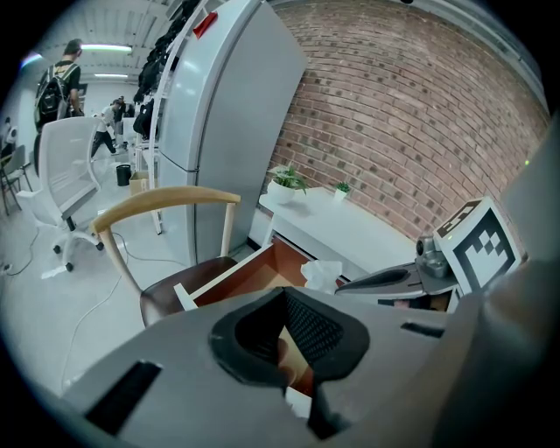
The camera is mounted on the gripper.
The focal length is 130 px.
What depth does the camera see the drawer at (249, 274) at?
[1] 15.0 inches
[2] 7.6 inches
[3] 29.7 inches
[1]
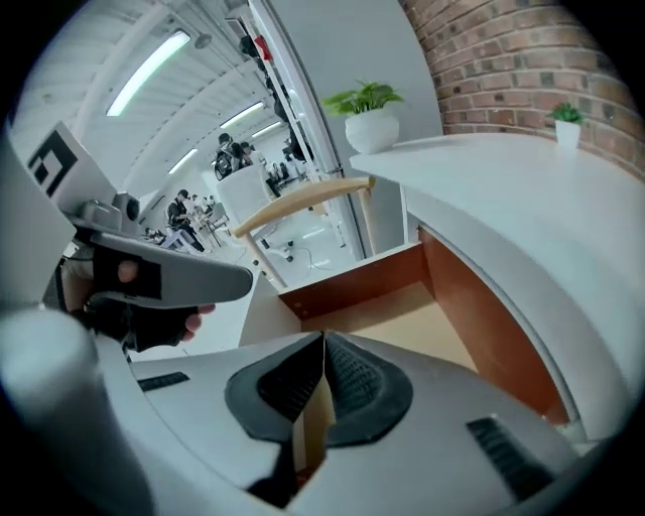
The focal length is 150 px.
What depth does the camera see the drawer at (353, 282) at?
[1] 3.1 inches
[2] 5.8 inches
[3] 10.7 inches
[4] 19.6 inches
[3]
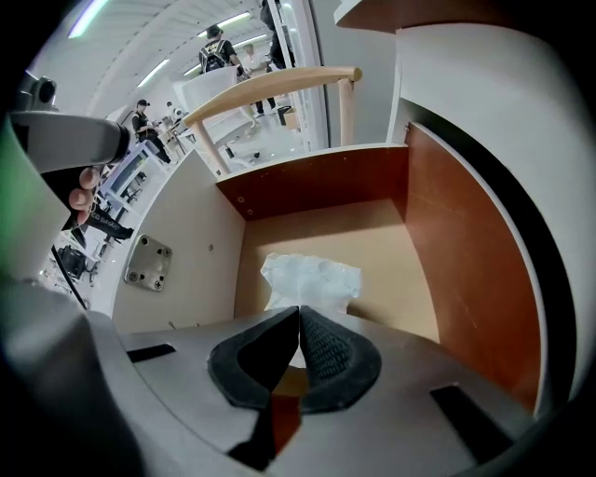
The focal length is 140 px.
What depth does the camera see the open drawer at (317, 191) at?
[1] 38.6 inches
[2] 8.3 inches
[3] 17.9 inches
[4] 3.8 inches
[2]
